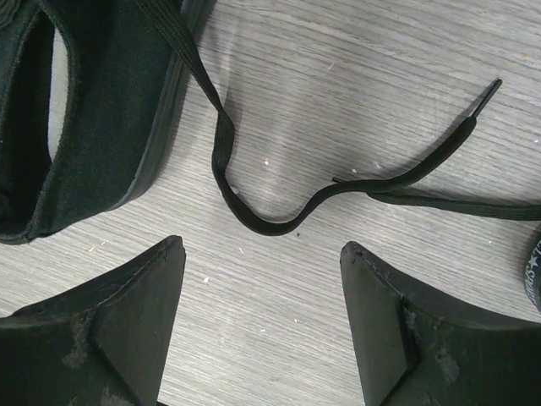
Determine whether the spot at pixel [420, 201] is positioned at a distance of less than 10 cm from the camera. No.
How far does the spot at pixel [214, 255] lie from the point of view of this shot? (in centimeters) 21.9 cm or so.
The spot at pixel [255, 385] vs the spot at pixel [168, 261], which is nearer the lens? The spot at pixel [168, 261] is the nearer one.
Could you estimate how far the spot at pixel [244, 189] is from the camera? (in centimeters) 19.9 cm or so.
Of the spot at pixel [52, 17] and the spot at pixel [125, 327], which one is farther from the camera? It would be the spot at pixel [52, 17].
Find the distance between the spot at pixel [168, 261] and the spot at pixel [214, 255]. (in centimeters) Estimated: 9.4 cm.
